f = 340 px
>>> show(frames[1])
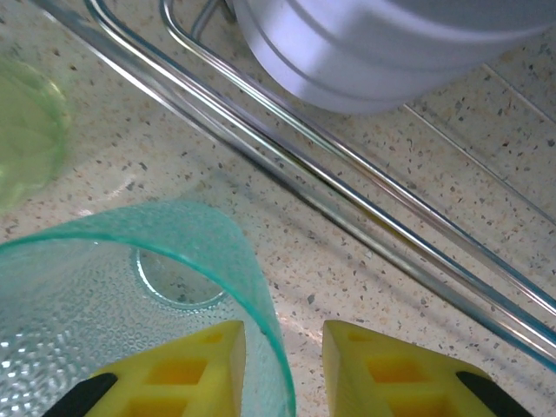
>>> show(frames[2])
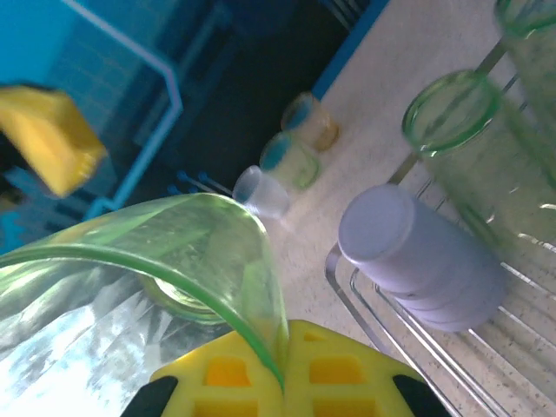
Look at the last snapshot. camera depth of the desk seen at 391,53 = 559mm.
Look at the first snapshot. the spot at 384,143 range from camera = 155mm.
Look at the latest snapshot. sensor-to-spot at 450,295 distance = 240mm.
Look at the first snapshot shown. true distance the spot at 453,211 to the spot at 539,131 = 55mm.
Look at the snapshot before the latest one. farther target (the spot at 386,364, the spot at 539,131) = The spot at 539,131.
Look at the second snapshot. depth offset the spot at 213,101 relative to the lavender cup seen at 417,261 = 449mm.
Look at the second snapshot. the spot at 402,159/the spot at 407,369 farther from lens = The spot at 402,159.
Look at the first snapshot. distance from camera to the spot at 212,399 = 56mm.
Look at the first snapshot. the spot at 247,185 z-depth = 155mm.
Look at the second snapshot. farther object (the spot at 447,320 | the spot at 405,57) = The spot at 405,57.
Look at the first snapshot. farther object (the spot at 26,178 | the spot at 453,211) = The spot at 453,211.
